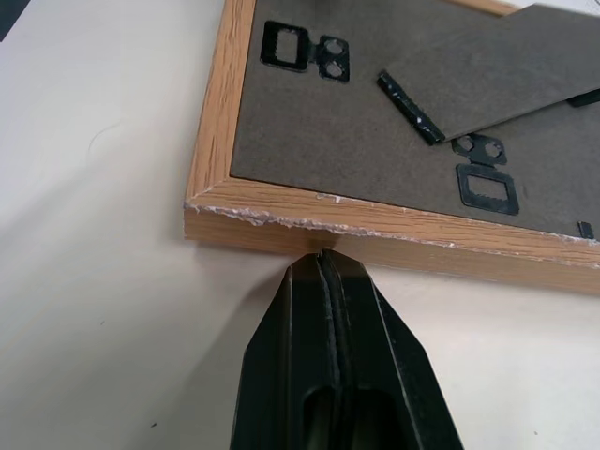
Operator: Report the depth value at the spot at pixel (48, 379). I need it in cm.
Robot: approximately 8.2 cm
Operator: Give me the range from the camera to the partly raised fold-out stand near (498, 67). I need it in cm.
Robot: approximately 13.1 cm
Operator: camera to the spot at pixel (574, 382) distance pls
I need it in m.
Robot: approximately 0.112 m
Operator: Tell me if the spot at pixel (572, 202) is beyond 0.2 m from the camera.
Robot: no
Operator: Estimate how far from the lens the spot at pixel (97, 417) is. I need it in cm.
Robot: approximately 8.1 cm
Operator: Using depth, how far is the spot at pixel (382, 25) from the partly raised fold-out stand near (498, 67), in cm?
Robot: approximately 4.4 cm
